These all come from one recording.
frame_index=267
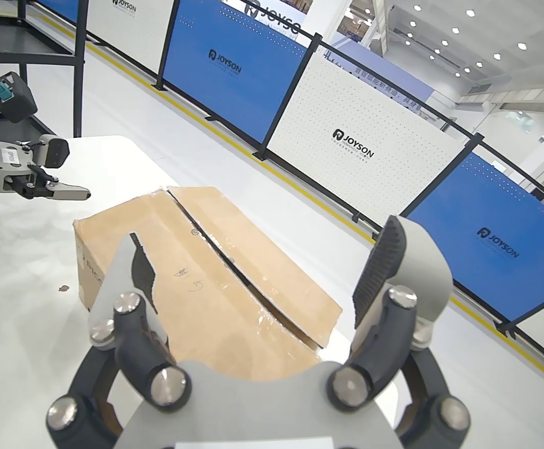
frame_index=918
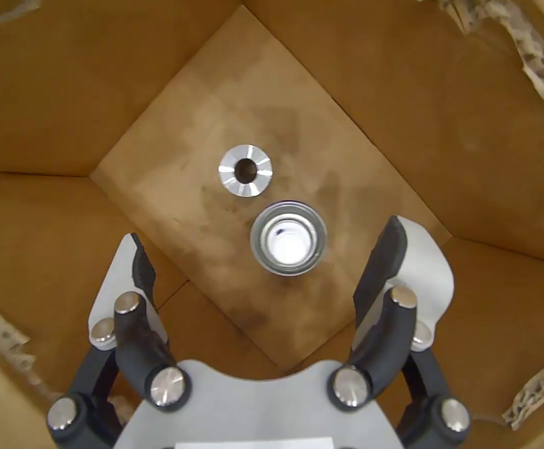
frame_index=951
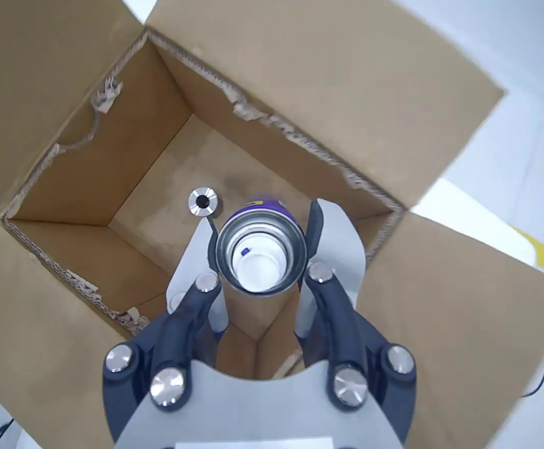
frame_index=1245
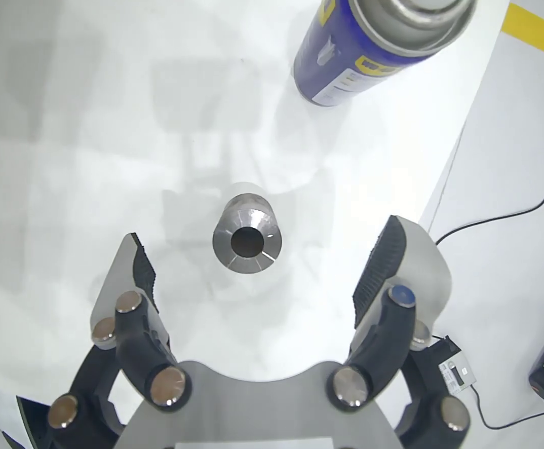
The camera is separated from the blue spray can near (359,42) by 0.08 metres.
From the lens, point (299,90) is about 0.16 metres away.
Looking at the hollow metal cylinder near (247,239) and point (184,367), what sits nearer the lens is point (184,367).
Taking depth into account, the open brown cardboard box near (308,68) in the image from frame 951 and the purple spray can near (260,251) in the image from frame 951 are 0.19 metres apart.
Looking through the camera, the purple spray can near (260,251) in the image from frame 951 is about 0.10 metres away.
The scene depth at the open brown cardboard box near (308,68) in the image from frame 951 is 0.21 metres.
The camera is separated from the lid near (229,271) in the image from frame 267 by 0.32 metres.
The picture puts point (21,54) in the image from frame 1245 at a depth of 0.14 metres.
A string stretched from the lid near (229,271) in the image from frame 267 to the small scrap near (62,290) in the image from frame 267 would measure 0.28 metres.
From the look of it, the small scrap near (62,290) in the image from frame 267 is 0.38 metres from the camera.
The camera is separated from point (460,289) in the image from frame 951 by 0.18 metres.
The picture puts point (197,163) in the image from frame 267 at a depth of 1.86 metres.
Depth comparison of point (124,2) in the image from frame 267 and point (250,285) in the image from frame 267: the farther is point (124,2) in the image from frame 267.
